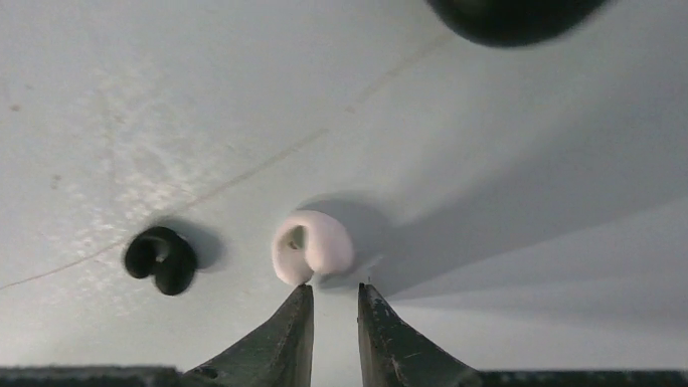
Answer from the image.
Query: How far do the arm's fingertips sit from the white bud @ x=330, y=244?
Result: 2.3 cm
